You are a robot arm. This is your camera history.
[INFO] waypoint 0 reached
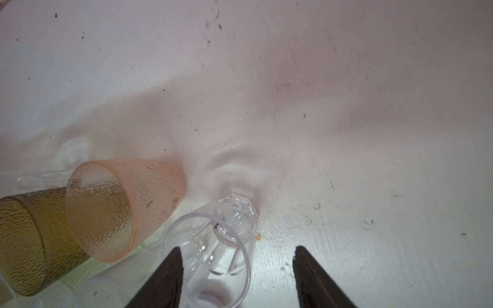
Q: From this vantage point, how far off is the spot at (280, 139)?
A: Approximately 6.9 inches
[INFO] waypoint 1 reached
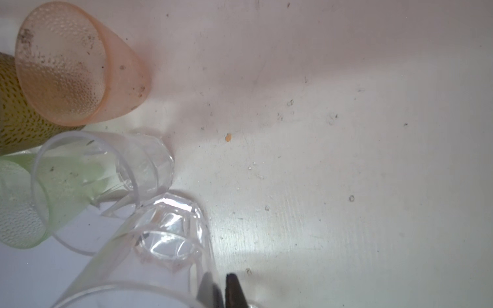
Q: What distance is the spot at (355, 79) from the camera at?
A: Approximately 8.2 inches
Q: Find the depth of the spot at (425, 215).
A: Approximately 8.8 inches
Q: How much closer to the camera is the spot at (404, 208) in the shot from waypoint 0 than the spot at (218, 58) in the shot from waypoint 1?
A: 2.1 inches
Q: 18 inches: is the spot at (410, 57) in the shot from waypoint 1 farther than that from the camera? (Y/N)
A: N
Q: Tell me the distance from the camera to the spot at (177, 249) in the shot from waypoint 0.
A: Approximately 3.5 inches
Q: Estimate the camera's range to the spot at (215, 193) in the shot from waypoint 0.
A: Approximately 7.8 inches
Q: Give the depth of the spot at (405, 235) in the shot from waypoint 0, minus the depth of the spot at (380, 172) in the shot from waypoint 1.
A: -2.5 inches
